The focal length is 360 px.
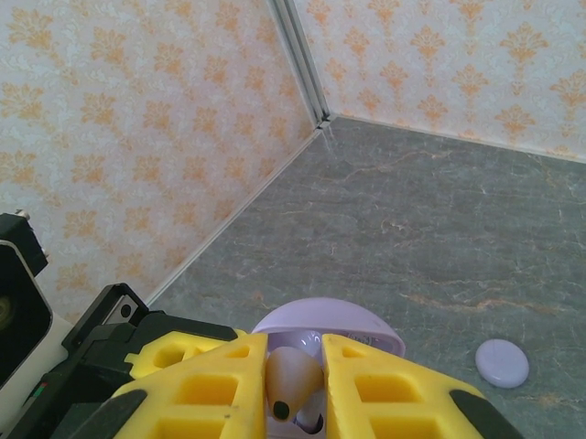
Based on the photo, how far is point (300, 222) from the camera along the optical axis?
63.9cm

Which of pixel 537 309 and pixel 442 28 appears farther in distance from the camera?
pixel 442 28

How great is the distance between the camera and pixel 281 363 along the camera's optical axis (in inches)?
3.42

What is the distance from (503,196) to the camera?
20.78 inches

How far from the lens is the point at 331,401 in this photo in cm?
6.3

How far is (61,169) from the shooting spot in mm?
546

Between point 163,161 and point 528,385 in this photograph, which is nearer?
point 528,385

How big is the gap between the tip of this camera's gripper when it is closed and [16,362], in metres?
0.09

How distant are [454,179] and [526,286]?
0.686 feet

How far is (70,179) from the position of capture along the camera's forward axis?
0.56 meters

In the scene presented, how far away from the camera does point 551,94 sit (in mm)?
507

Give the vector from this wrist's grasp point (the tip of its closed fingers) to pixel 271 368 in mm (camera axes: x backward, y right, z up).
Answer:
(8, -6, -1)

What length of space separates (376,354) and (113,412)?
5.1 centimetres

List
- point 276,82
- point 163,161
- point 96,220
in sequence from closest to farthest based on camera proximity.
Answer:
point 96,220, point 163,161, point 276,82

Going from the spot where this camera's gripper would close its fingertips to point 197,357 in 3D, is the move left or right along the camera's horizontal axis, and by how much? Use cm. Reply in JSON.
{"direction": "left", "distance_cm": 2.2}

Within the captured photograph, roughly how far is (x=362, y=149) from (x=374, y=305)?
34.3 cm

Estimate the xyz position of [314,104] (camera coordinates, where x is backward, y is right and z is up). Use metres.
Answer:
(-0.855, 0.043, 0.267)

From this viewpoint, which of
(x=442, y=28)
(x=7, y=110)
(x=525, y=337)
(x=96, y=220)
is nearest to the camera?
(x=525, y=337)

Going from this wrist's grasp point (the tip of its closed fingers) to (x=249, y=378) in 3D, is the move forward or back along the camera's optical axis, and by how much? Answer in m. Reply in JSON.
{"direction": "back", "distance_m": 0.025}

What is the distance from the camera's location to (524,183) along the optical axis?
1.738ft

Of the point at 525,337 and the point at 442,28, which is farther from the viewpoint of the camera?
the point at 442,28

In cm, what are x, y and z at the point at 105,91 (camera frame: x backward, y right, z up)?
(-55.4, -29.8, 19.5)

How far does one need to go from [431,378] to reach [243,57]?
28.91 inches

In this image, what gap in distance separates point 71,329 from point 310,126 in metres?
0.81

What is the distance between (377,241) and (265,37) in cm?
47.6

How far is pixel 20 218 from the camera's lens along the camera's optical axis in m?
0.12

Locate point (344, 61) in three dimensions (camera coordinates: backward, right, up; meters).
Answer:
(-0.728, 0.098, 0.316)
